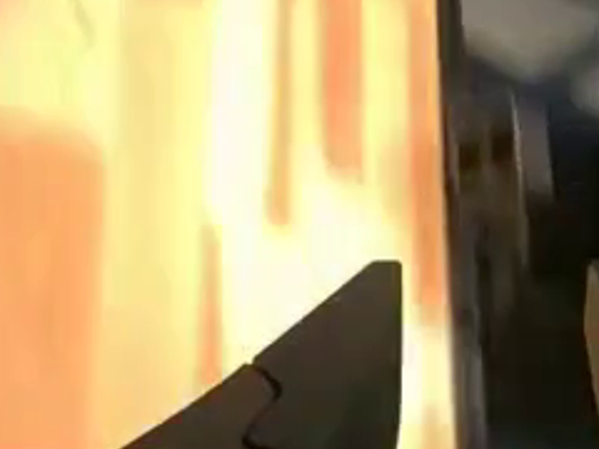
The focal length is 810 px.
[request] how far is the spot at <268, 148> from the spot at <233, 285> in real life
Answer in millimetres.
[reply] 65
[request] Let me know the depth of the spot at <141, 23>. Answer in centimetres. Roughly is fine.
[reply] 35
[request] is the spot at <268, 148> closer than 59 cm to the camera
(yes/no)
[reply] Yes
